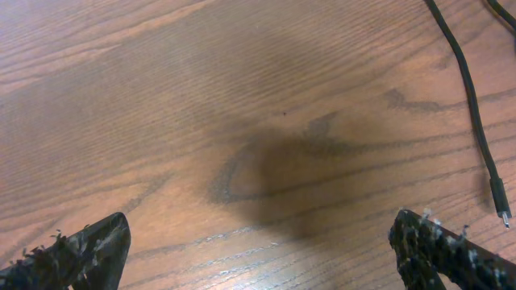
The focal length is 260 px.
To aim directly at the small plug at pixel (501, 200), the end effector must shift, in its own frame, down.
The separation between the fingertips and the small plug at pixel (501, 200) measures 7.4 in.
